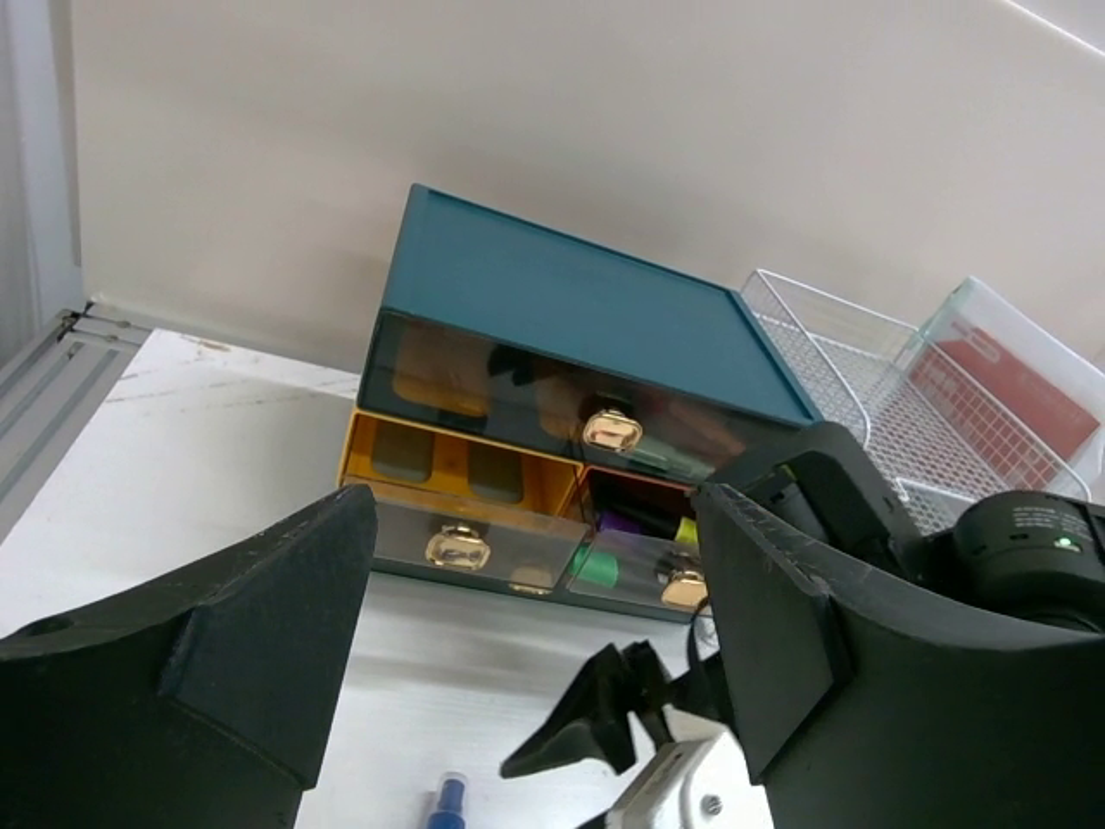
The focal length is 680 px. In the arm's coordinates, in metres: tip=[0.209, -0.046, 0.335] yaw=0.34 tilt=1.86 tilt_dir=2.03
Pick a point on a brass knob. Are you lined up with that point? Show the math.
Brass knob: at (458, 548)
Spot straight below the gripper: (421, 743)
Gap right in the picture ≈ 0.016 m
Gap up in the picture ≈ 0.192 m
Picture right, in the arm's axes = (cos(yaw), sin(yaw)) = (cos(0.34), sin(0.34)) = (0.943, 0.333)
Picture up, in the arm's axes = (-sin(yaw), cos(yaw)) = (-0.333, 0.943)
Move = gap right × picture right + gap up × picture up = 0.016 × (0.943, 0.333) + 0.192 × (-0.333, 0.943) = (-0.049, 0.186) m
Goal = tip + move = (0.209, -0.046) + (-0.049, 0.186) = (0.160, 0.140) m
Length of the move = √((-0.049)² + 0.186²) = 0.192 m
Lined up (within 0.02 m)? 0.192 ≥ 0.02, so no
